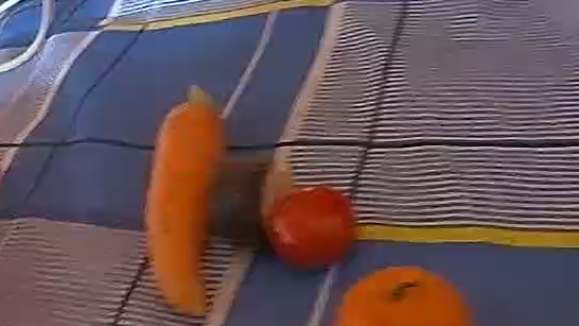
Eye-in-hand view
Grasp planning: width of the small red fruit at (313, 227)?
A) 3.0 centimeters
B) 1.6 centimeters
A) 3.0 centimeters
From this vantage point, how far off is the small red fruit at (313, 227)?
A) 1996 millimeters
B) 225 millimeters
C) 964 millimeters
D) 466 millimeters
B) 225 millimeters
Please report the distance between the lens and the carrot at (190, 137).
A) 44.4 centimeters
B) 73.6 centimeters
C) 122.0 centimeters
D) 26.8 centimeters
D) 26.8 centimeters
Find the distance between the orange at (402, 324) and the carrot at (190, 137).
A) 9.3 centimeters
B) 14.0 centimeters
B) 14.0 centimeters
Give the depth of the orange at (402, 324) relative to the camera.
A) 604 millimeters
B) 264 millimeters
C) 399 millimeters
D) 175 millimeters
D) 175 millimeters
